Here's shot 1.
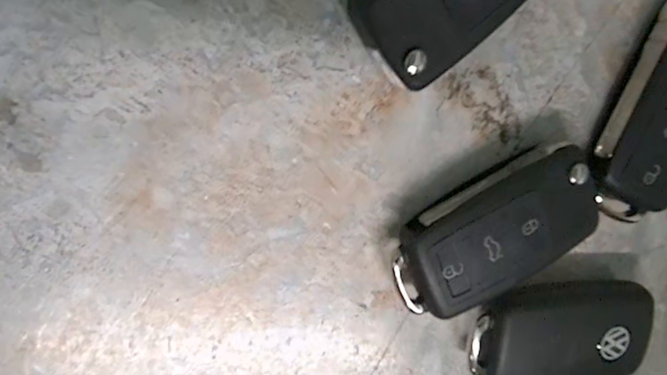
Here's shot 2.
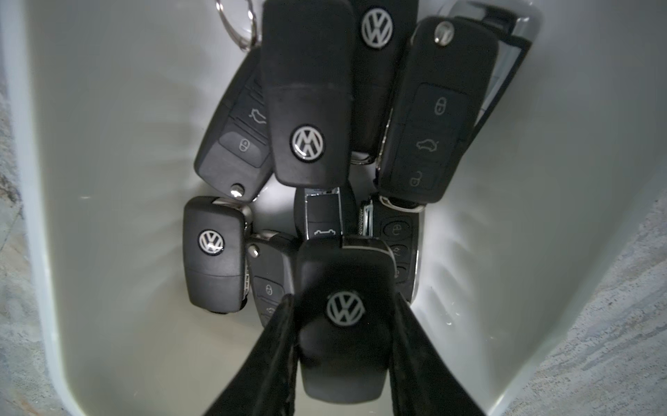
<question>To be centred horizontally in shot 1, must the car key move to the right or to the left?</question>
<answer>left</answer>
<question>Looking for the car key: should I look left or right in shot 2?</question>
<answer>left</answer>
